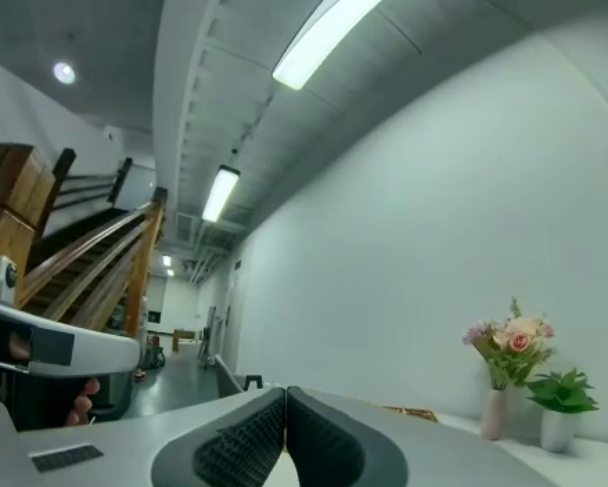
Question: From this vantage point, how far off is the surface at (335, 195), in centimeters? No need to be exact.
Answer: Approximately 147 cm.

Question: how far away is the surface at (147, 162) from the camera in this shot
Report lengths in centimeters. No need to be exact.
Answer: Maybe 477 cm.

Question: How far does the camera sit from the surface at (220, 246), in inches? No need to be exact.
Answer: I'd estimate 165 in.

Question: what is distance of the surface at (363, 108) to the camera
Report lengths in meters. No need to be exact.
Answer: Maybe 1.47 m.

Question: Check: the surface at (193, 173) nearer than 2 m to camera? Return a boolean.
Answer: false

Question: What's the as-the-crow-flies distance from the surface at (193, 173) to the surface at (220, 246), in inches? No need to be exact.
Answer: 78 in or so.

